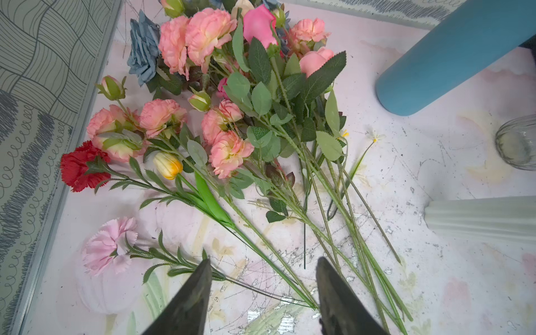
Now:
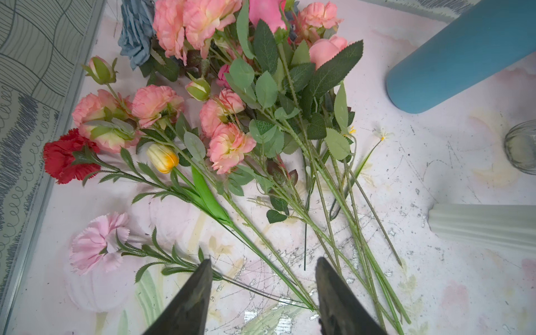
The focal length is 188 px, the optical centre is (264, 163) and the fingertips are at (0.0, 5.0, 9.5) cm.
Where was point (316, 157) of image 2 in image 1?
[311, 160]
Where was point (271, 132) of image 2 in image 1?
[267, 137]
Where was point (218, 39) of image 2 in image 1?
[217, 55]
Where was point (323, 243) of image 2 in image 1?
[322, 242]
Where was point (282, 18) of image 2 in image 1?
[273, 35]
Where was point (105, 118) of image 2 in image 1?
[116, 130]
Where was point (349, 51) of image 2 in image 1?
[334, 61]
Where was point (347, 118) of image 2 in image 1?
[338, 122]
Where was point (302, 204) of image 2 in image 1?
[300, 205]
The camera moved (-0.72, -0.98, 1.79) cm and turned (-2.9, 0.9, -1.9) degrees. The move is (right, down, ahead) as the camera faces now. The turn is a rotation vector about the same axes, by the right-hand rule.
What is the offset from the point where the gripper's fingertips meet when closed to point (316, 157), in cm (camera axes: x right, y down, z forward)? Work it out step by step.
Same point in image 1: (311, 160)
Lens distortion: small
Corrected for the turn = (311, 160) rotated by (2.9, -0.9, 1.9) degrees = (308, 152)
Parallax in x = 308 − 316 = -8 px, too small to triangulate
Depth by eye ≈ 30.7 cm
Right of the camera ≈ 8.6 cm
Down from the camera ≈ -0.8 cm
Offset = (right, down, depth) − fingertips = (8.6, -0.8, 30.7) − (0.0, 5.0, 9.5) = (8.6, -5.8, 21.2) cm
Would closing now pinch that exact spot? no
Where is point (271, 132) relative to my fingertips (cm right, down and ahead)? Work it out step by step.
Same point in image 1: (267, 137)
Lens distortion: small
Corrected for the turn = (267, 137) rotated by (2.9, -0.9, 1.9) degrees = (265, 127)
Parallax in x = 265 − 271 = -6 px, too small to triangulate
Depth by eye ≈ 24.5 cm
Right of the camera ≈ 1.0 cm
Down from the camera ≈ -3.8 cm
Offset = (right, down, depth) − fingertips = (1.0, -3.8, 24.5) − (0.0, 5.0, 9.5) = (1.0, -8.8, 15.0) cm
Would closing now pinch that exact spot? no
